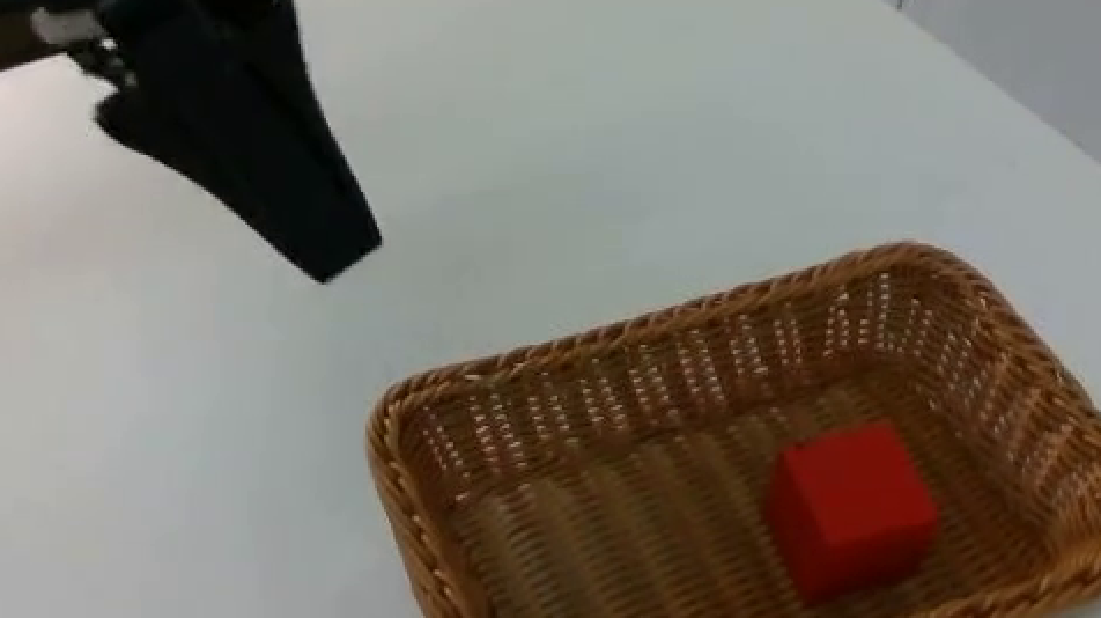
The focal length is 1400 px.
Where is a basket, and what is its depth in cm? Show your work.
Position in the image: (572, 484)
Opposite edges: (419, 602), (1096, 413)
Size in the image = sqrt((1096 - 419)^2 + (602 - 413)^2) = 703 px
Actual size ≈ 30.0 cm
Distance from the camera = focal length * actual size / size in the image = 1400 * 30.0 / 703 = 59.7 cm
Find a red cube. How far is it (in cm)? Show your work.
Position in the image: (850, 508)
Opposite edges: (772, 538), (924, 487)
Size in the image = sqrt((924 - 772)^2 + (538 - 487)^2) = 160 px
Actual size ≈ 6.8 cm
Distance from the camera = focal length * actual size / size in the image = 1400 * 6.8 / 160 = 59.5 cm
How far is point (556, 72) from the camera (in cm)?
85.5
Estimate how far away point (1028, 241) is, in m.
0.772
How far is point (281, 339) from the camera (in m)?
0.701
